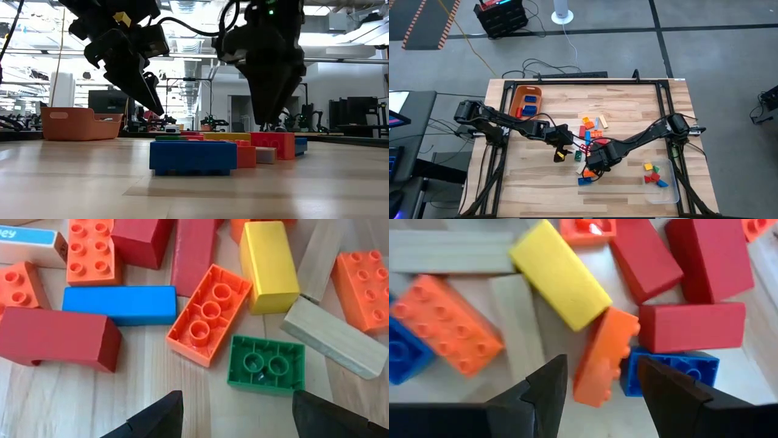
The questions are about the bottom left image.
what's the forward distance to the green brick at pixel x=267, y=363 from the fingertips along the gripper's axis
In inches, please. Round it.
approx. 2 in
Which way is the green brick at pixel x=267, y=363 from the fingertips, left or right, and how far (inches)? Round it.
1 in to the right
